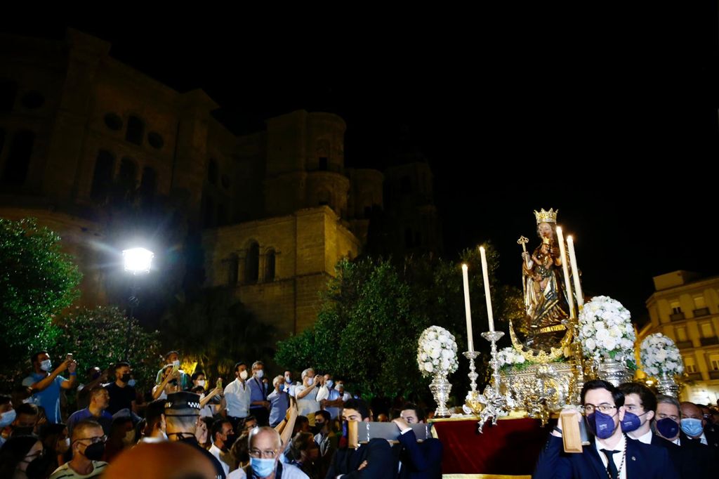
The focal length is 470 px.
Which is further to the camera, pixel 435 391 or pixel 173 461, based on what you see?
pixel 435 391

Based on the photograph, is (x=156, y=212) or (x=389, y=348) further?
(x=156, y=212)

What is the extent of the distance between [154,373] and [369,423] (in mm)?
19654

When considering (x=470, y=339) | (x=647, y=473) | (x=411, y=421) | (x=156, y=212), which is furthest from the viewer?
(x=156, y=212)

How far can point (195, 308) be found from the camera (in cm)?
2658

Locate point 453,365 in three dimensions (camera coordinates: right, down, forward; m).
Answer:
(1.25, 1.67, 6.26)

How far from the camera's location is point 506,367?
19.9 ft

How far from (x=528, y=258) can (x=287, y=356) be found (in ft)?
64.7

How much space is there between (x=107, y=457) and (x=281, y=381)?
16.6ft

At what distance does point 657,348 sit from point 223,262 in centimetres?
2972

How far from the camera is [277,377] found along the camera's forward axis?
33.6ft

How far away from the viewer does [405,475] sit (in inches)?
169

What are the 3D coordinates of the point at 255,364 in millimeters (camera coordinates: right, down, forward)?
(-2360, 2820, 10664)

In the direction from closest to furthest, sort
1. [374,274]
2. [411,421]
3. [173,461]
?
[173,461] < [411,421] < [374,274]

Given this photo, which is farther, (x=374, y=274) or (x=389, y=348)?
(x=374, y=274)

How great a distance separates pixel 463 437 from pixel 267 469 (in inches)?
103

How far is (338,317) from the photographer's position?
23484 millimetres

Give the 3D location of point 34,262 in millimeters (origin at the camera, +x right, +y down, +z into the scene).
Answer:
(-13578, 954, 19703)

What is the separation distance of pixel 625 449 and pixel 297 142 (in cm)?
3656

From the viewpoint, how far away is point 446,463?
512cm

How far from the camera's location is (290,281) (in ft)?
101

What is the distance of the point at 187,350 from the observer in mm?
24219

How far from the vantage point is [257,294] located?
103 ft
